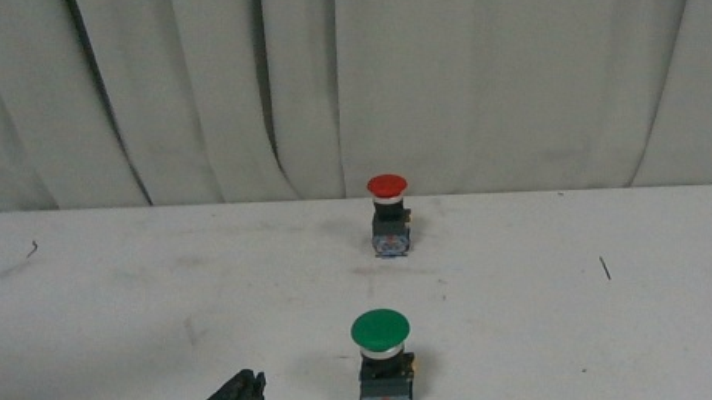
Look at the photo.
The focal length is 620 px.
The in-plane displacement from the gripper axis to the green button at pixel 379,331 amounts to 48 mm left and 185 mm down.
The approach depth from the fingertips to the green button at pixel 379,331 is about 239 mm.
